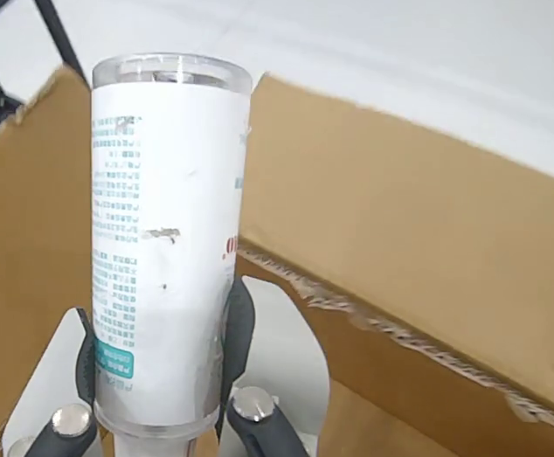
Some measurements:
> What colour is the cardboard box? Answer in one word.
Brown
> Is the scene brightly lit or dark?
Brightly lit
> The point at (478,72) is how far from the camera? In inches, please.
Approximately 58.8 inches.
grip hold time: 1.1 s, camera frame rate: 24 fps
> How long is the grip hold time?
1.1 s
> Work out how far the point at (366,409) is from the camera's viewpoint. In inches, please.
15.0 inches or so.
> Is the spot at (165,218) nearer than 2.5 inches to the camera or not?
No.
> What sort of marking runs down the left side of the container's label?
Rows of small teal printed text run down the left side of the label.
